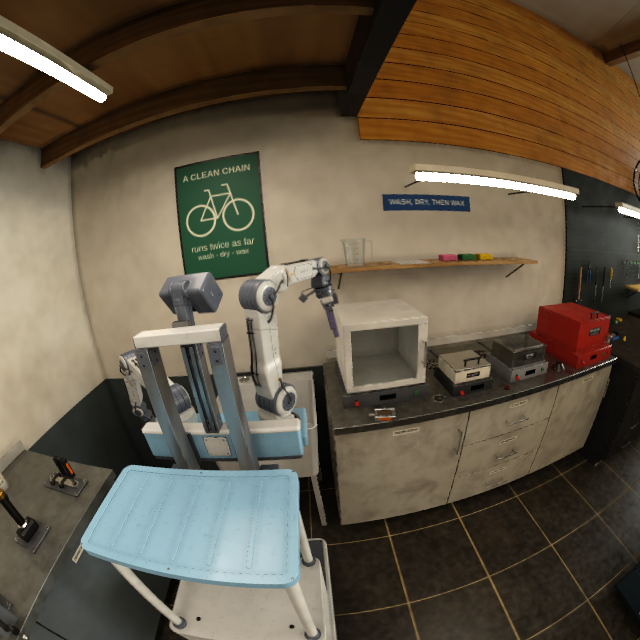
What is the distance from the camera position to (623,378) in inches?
46.30

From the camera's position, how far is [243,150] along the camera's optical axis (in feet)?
4.702

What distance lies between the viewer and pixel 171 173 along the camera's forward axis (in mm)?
1432

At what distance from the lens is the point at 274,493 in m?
0.567

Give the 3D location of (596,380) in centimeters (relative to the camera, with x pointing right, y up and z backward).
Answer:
(186.0, -40.7, -128.6)

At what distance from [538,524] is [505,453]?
0.610 meters

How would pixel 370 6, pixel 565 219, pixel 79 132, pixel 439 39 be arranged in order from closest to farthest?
pixel 370 6 → pixel 79 132 → pixel 439 39 → pixel 565 219

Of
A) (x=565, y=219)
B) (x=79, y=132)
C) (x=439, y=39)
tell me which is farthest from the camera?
(x=565, y=219)

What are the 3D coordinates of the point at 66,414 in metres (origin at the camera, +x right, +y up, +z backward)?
(-1.604, -0.598, -1.267)

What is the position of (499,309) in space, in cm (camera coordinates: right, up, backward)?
(128.4, 7.5, -179.9)

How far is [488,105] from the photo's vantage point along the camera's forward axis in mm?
1370

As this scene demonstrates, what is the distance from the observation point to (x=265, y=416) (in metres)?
0.864

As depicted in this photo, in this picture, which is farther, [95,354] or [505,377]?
[95,354]

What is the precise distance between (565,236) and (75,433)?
3.851m

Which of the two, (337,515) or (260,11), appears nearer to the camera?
(260,11)

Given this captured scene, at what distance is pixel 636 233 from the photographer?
5.466ft

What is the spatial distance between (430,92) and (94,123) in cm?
203.1

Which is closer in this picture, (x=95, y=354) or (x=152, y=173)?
(x=152, y=173)

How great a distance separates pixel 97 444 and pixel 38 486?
0.935m

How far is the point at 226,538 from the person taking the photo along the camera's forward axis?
0.441 m

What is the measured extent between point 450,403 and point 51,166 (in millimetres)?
2755

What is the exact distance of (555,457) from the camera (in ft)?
4.750

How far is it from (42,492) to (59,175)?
1890 mm
